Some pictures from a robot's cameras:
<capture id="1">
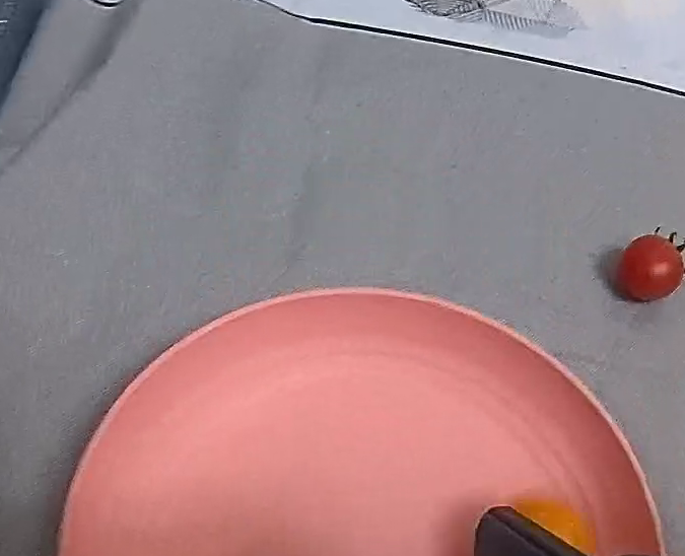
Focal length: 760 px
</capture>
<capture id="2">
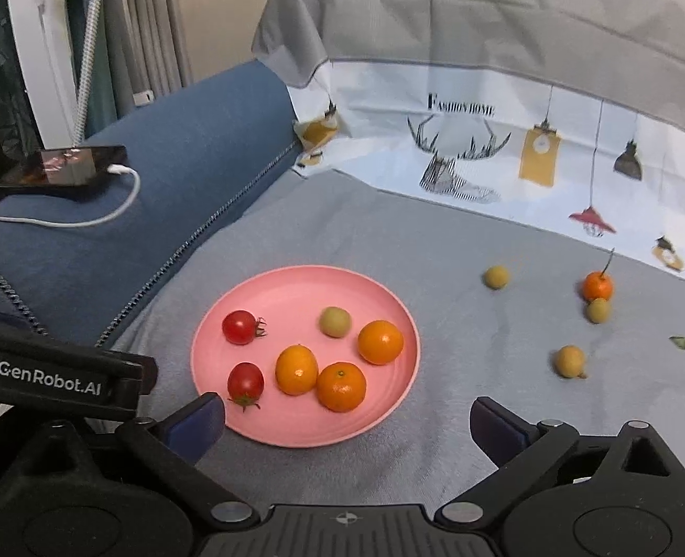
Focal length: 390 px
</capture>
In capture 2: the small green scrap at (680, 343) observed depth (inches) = 13
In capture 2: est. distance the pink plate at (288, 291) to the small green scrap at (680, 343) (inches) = 18
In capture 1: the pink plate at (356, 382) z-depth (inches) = 11
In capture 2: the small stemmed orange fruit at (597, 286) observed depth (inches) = 15
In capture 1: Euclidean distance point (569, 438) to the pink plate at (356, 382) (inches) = 3
